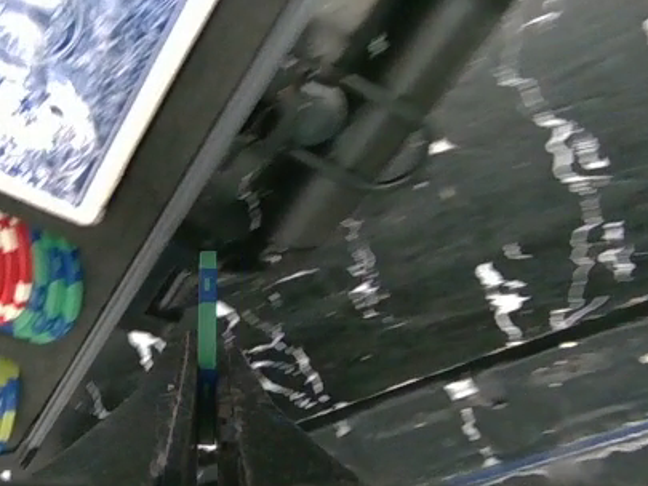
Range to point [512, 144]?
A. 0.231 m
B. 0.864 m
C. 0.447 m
A

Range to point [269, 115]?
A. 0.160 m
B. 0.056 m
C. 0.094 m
A

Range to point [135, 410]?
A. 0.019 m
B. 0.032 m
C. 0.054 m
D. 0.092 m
D

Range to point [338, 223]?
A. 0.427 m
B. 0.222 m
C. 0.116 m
B

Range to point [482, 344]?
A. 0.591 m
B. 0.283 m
B

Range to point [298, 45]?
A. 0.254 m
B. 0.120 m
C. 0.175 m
C

